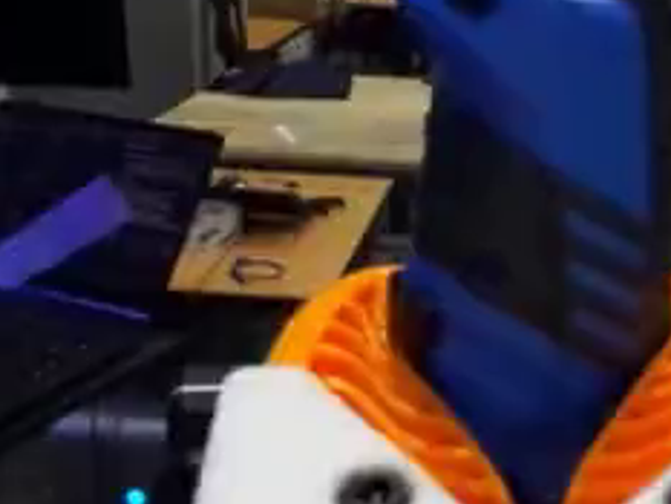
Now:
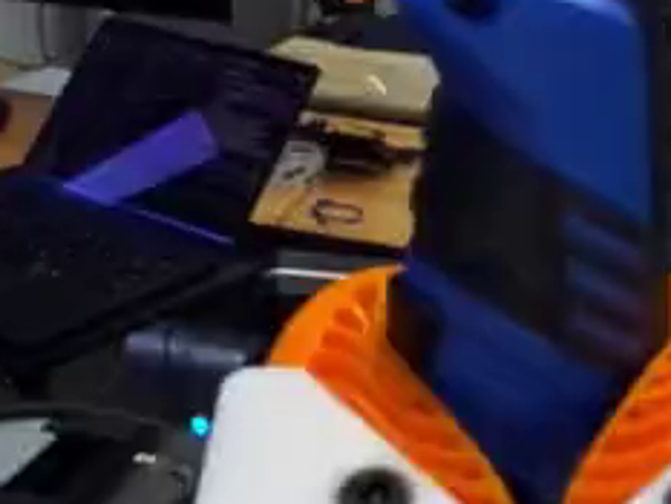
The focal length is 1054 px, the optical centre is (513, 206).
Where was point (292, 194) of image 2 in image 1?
[209, 256]
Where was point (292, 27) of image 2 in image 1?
[194, 84]
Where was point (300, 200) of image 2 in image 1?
[218, 261]
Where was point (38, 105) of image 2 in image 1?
out of view
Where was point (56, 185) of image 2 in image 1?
out of view
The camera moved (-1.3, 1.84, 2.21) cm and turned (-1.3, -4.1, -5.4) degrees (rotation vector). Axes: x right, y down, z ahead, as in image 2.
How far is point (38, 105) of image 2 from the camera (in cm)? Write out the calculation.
In image 1: out of view, so can't triangulate
Depth by eye ≈ 168.5 cm
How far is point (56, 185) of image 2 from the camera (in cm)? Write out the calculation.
In image 1: out of view, so can't triangulate
Depth by eye ≈ 105.3 cm
